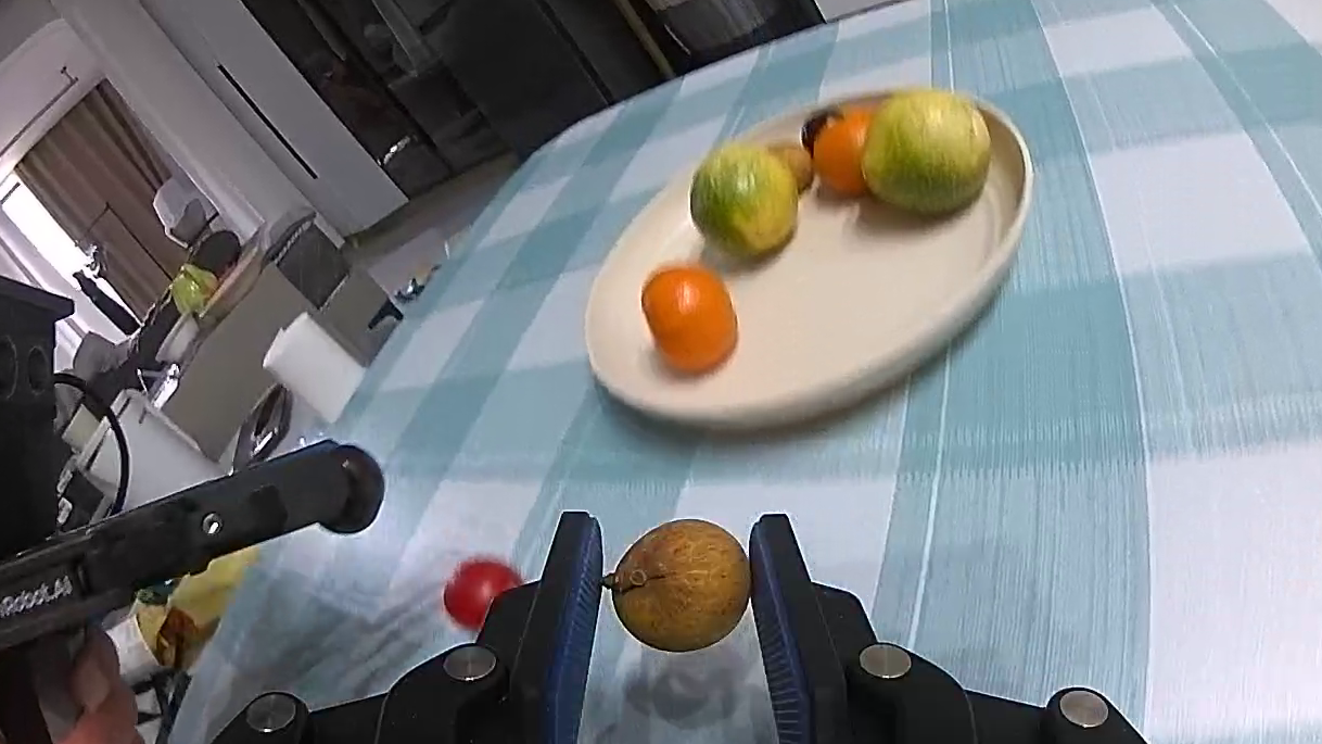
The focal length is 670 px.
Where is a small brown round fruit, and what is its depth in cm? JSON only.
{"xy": [682, 583], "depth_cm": 12.9}
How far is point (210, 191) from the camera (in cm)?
287.2
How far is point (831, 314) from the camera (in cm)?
26.9
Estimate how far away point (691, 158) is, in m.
0.460
